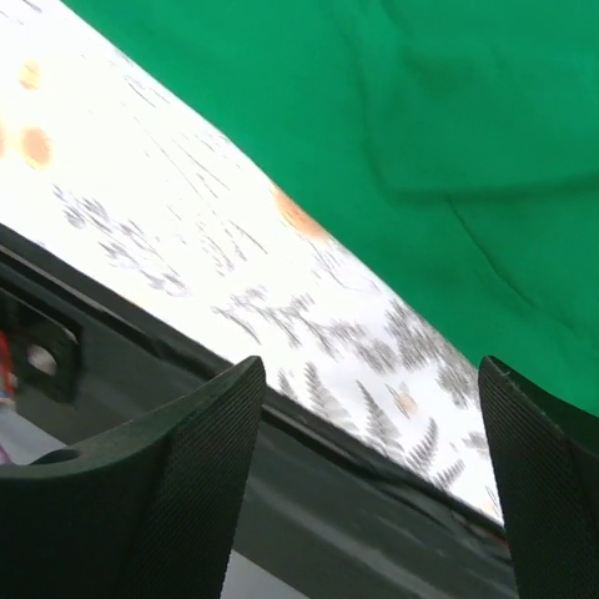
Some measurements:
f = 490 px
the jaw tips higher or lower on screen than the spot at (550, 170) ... lower
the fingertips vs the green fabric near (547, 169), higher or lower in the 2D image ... lower
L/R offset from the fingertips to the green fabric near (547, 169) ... right 70mm
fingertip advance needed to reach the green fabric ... 85mm
